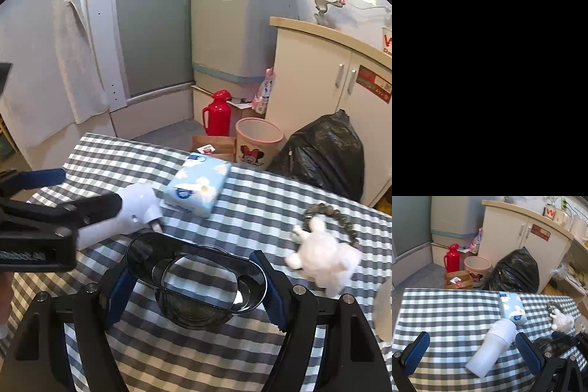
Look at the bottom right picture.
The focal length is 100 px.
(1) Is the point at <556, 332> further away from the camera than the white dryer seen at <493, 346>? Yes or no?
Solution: yes
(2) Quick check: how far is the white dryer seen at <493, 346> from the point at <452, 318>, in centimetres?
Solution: 9.2cm
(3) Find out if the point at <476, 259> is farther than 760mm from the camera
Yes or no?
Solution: yes
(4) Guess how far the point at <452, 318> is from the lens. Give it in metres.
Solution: 0.178m
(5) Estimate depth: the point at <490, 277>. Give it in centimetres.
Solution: 83.4cm
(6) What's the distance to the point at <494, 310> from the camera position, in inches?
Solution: 8.5in
